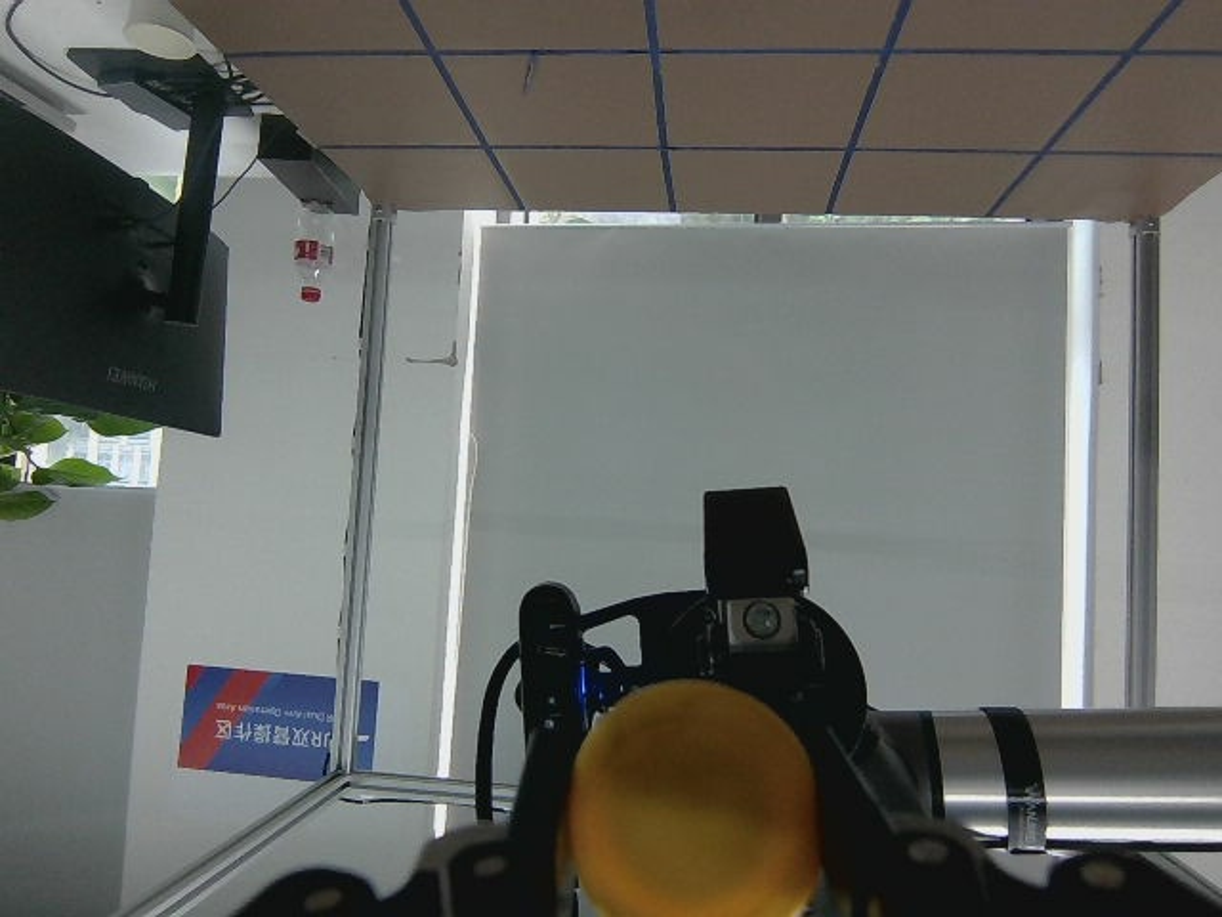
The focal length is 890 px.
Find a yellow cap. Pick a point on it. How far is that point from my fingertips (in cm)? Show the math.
Where the fingertips would meet: at (680, 778), depth ≈ 16.0 cm
Yellow cap: at (694, 816), depth ≈ 13.1 cm
Ahead = object depth - fingertip depth = 13.1 - 16.0 = -2.9 cm
Right of the fingertips ≈ 0.0 cm
Down from the fingertips ≈ -0.5 cm
Distance = √(ahead² + right² + down²) = √((-2.9)² + 0.0² + (-0.5)²) = 2.9 cm
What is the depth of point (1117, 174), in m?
1.178
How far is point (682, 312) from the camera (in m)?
2.546
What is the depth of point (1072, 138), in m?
1.083
